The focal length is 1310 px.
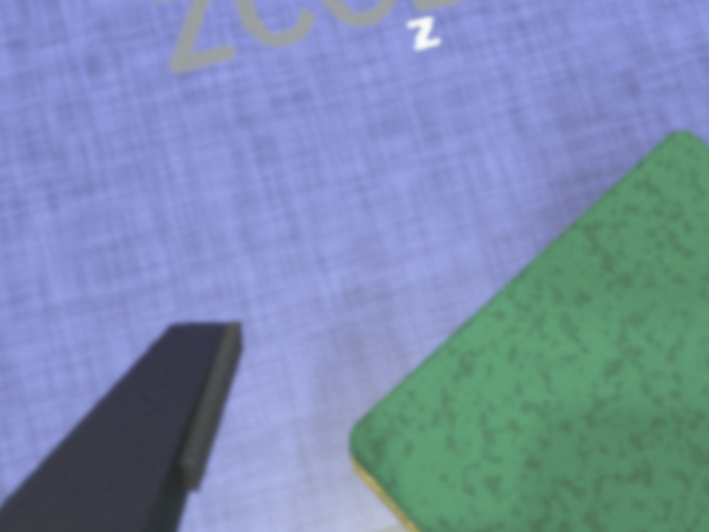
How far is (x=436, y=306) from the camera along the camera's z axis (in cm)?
22.4

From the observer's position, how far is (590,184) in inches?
9.02

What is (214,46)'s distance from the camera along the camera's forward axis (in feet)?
0.775

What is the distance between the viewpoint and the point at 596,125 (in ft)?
0.761

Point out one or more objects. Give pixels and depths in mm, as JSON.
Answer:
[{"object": "sponge", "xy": [703, 469], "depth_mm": 192}]

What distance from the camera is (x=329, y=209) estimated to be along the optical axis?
0.749ft

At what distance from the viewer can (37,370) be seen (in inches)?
8.74
